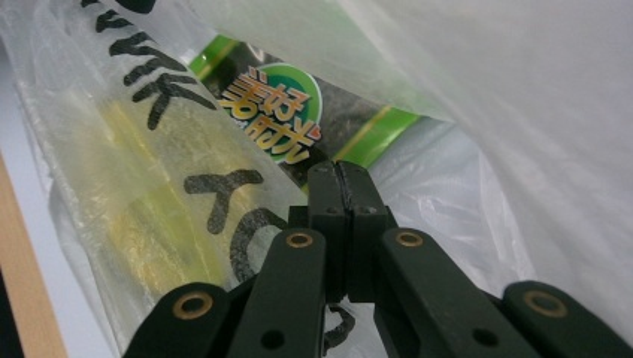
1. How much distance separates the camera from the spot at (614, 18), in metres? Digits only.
0.133
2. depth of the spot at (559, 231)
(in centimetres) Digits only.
11.5
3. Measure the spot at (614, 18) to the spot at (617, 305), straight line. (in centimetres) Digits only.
11.3
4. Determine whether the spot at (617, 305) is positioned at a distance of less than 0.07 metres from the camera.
Nope
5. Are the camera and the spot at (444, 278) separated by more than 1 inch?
Yep
